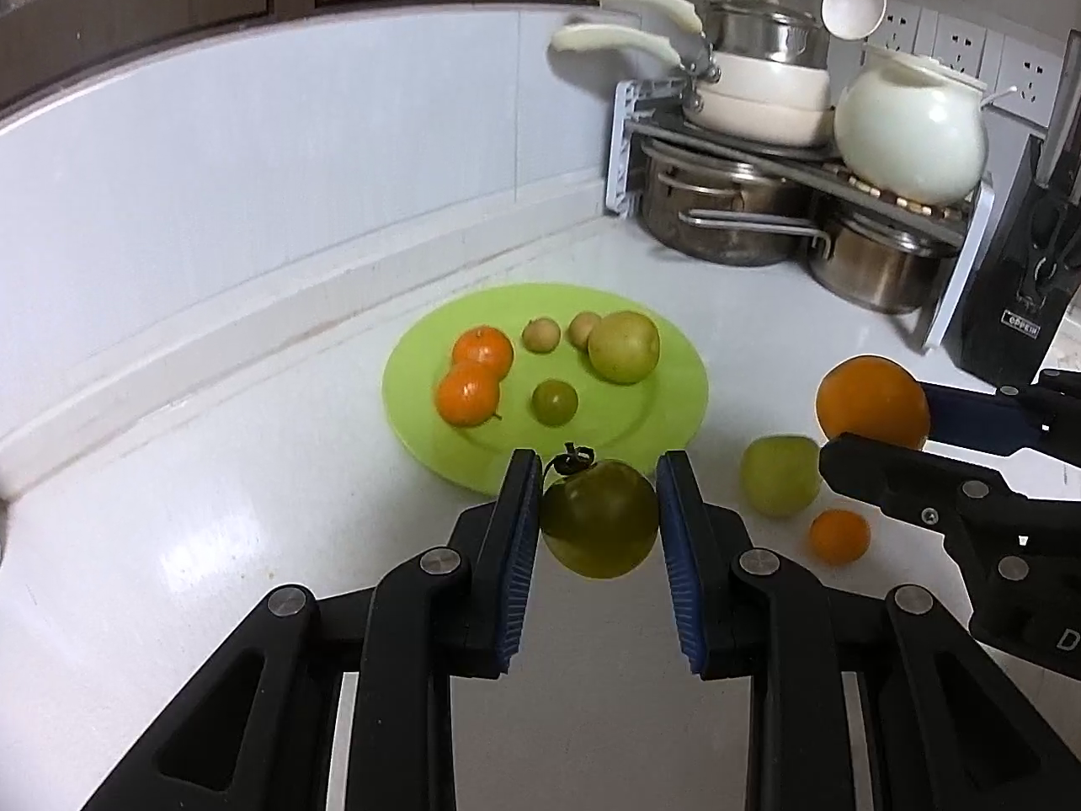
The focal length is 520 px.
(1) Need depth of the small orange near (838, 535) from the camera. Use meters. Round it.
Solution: 0.24 meters
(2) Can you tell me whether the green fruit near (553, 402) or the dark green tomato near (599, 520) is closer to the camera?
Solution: the dark green tomato
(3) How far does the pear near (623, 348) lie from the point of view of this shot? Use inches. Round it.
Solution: 13 inches
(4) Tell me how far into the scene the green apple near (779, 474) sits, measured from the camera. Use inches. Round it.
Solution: 10 inches
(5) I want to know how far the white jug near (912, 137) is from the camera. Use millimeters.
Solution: 349 millimeters
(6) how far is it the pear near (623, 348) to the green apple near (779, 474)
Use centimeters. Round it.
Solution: 13 centimeters
